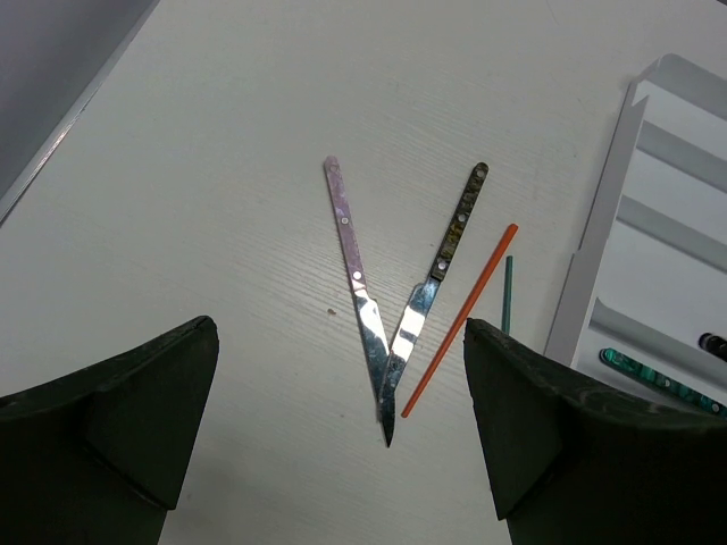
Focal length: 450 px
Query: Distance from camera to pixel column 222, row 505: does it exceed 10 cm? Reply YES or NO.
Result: YES
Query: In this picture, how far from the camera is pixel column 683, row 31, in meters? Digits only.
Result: 0.466
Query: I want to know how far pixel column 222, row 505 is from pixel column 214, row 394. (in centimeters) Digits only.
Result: 7.8
